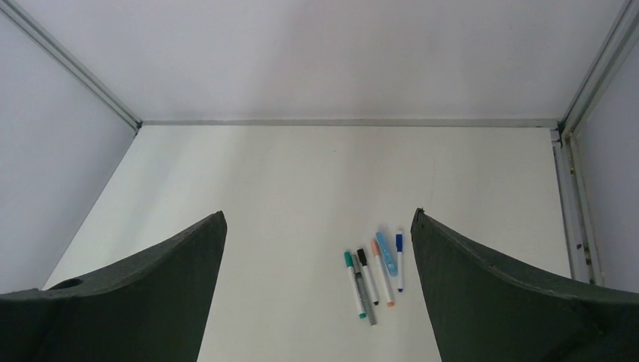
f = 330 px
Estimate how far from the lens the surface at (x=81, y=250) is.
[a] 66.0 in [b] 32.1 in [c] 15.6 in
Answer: [b] 32.1 in
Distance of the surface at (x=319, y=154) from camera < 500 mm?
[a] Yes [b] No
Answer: [b] No
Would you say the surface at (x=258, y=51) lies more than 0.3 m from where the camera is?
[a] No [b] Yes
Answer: [b] Yes
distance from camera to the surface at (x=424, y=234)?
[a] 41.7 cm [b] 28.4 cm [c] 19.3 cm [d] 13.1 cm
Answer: [d] 13.1 cm
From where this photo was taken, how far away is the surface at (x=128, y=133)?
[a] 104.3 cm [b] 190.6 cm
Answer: [a] 104.3 cm
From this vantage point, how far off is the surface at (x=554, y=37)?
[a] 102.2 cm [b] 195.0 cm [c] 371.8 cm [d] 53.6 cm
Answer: [d] 53.6 cm
